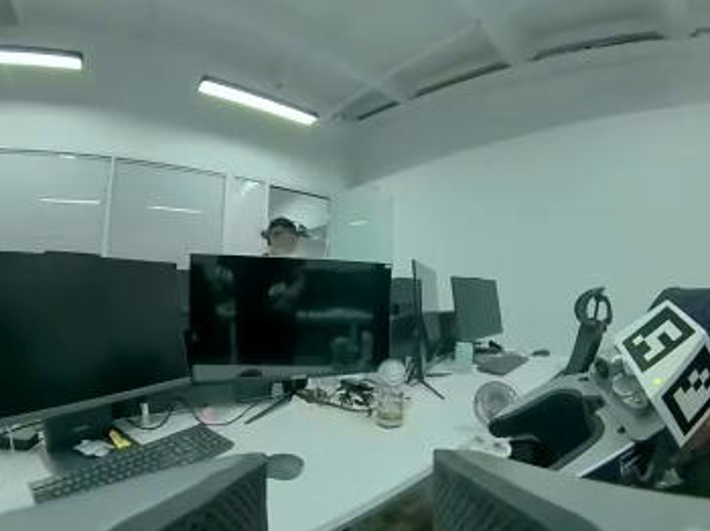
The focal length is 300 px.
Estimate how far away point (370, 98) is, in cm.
367.6
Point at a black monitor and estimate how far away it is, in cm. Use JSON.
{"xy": [266, 319], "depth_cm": 85.8}
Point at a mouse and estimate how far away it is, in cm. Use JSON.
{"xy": [280, 467], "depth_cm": 57.6}
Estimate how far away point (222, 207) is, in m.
3.15
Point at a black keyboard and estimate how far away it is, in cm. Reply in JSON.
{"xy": [195, 444], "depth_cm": 61.5}
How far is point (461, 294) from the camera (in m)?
1.44
